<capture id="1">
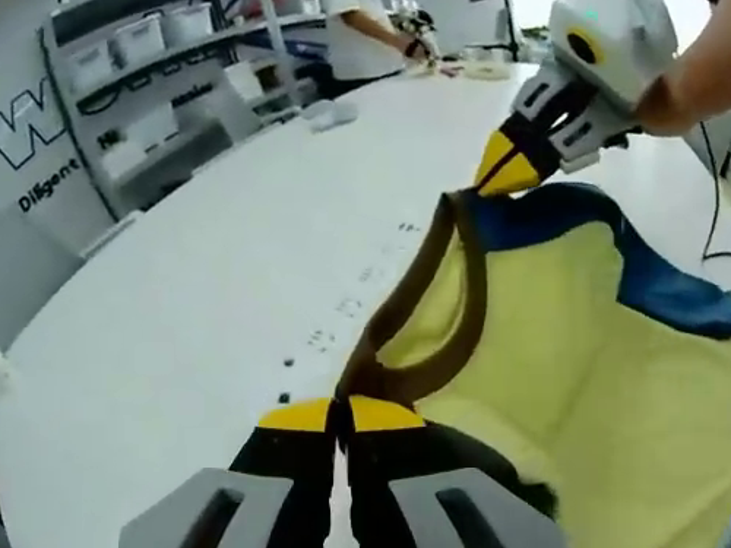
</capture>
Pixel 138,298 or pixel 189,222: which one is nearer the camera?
pixel 138,298
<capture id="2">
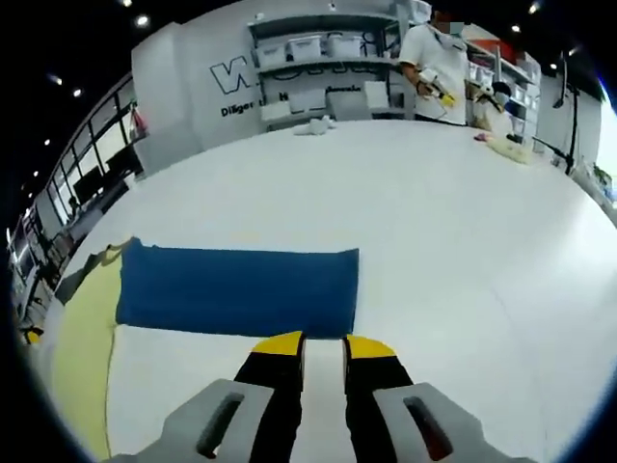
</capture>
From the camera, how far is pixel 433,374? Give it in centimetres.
10.7 centimeters
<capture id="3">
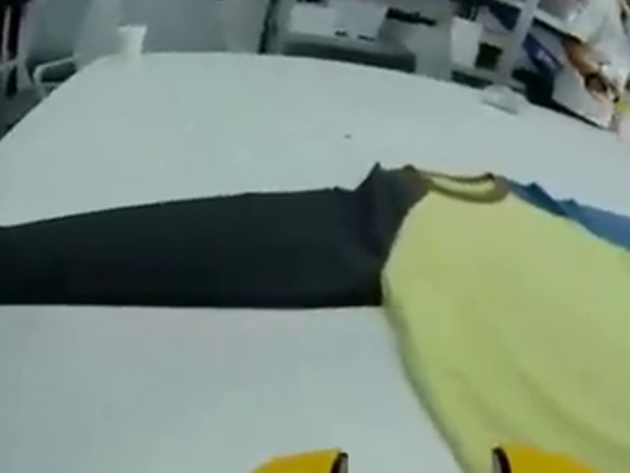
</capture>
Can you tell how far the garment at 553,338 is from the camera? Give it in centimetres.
23.0 centimeters
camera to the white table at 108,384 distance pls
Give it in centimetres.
17.0 centimeters
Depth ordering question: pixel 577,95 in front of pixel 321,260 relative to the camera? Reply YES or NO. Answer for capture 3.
NO
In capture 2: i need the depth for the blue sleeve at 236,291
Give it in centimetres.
18.3 centimeters
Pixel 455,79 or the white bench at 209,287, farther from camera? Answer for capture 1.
pixel 455,79
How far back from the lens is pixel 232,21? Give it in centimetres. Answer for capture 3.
224.7 centimeters
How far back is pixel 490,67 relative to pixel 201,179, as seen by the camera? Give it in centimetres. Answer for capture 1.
41.2 centimeters
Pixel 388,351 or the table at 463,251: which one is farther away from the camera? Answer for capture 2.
the table at 463,251
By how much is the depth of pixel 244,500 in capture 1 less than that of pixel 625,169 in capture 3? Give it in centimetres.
72.6 centimeters
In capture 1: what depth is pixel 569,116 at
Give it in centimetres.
17.6 centimeters
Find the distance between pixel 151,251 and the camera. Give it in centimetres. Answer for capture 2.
24.5 centimeters
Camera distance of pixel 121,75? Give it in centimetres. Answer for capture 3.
64.6 centimeters
